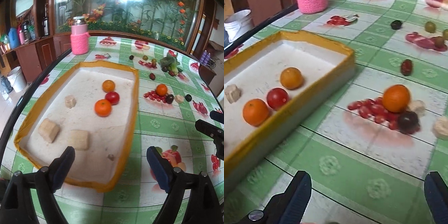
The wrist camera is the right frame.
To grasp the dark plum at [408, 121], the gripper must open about 25 millimeters.
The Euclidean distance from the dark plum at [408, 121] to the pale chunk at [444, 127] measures 45 millimeters.
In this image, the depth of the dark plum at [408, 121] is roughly 229 millimeters.
